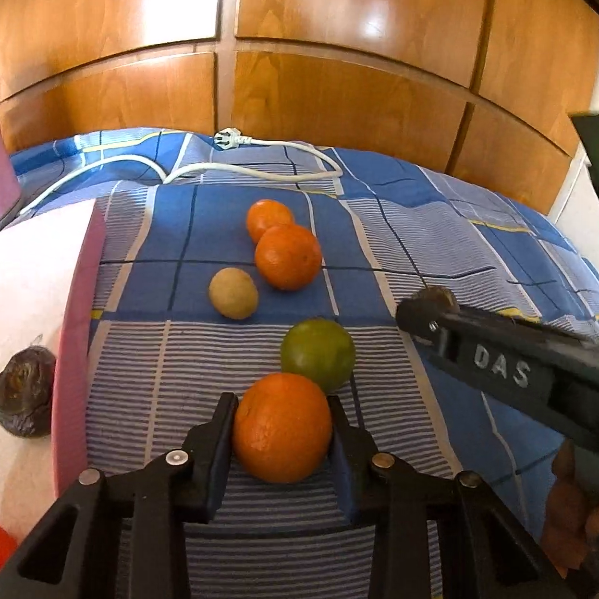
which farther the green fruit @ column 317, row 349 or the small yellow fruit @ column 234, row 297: The small yellow fruit
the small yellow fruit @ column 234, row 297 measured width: 24 mm
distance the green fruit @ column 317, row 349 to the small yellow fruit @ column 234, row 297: 54 mm
